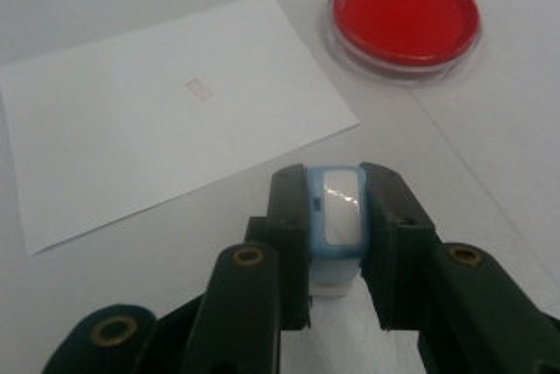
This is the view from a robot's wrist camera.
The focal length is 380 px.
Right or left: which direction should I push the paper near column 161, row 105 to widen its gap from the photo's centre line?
Left.

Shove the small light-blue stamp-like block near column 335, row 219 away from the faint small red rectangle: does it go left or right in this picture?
Right.

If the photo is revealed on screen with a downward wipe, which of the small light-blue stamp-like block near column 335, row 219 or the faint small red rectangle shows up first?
The faint small red rectangle.

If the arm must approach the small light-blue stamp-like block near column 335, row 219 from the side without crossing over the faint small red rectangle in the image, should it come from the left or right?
Right.

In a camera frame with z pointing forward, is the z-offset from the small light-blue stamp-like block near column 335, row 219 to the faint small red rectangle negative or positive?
Positive.

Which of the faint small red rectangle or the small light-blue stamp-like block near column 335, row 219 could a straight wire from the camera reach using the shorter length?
The small light-blue stamp-like block.

